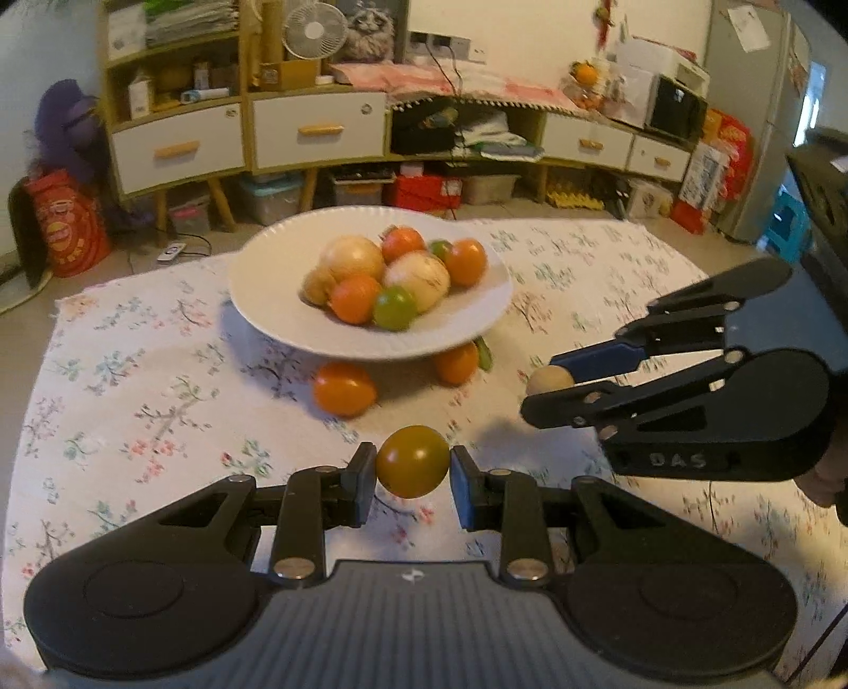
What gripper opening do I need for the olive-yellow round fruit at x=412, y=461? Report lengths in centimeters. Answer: 3.0 centimeters or so.
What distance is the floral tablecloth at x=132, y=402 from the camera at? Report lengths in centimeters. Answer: Somewhere near 21.6 centimeters.
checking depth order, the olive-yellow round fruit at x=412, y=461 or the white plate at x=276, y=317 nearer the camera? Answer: The olive-yellow round fruit is closer.
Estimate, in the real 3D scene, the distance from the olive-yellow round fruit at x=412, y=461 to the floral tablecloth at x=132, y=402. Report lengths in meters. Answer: approx 0.202 meters
